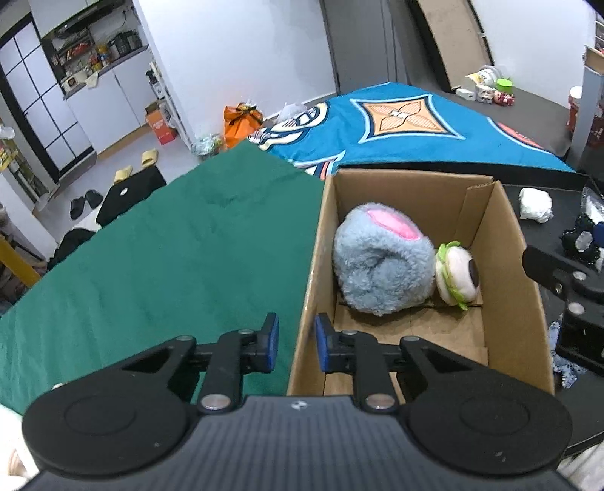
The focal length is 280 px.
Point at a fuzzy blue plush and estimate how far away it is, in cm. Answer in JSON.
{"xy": [381, 264], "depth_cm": 20.4}
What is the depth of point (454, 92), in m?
0.582
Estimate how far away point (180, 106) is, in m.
1.179
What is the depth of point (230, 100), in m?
1.262
